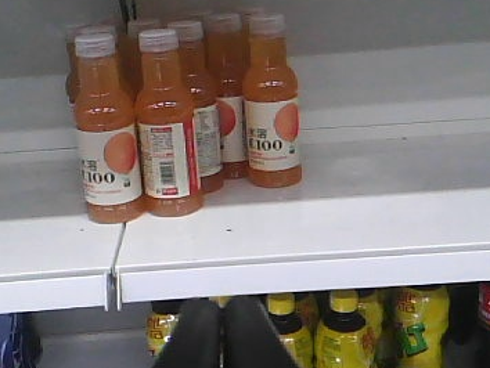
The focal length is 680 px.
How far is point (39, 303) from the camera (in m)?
0.644
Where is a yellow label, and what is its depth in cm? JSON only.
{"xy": [421, 310], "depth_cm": 81.5}
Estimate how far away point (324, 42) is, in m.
0.913
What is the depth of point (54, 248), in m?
0.691
